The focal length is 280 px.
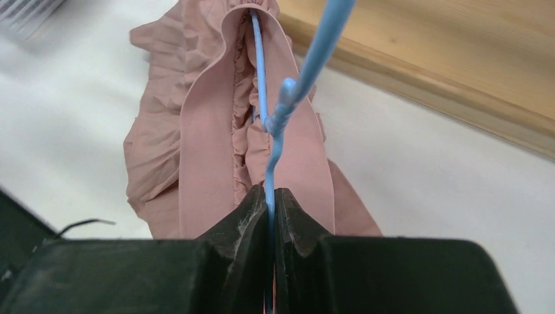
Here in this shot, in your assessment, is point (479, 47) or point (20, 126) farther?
point (20, 126)

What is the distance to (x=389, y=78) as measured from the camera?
1.122ft

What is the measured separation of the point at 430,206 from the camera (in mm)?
332

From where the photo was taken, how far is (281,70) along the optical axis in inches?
8.05

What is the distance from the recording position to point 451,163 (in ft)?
1.118

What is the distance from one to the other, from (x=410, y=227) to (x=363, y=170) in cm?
8.5

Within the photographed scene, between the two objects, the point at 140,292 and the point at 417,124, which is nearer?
the point at 140,292

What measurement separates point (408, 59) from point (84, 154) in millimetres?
456

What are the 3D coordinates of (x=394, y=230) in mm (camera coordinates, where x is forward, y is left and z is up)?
(329, -140, -88)

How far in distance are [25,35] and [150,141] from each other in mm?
323

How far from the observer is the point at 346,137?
0.359 meters

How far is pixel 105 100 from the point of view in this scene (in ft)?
1.316

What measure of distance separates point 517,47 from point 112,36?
0.566m

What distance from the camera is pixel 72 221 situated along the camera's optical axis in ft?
1.198

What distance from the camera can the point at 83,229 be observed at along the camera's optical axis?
36.2cm

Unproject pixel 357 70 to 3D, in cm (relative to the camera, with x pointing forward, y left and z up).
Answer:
(35.9, -10.5, 10.8)

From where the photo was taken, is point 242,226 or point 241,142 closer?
point 242,226
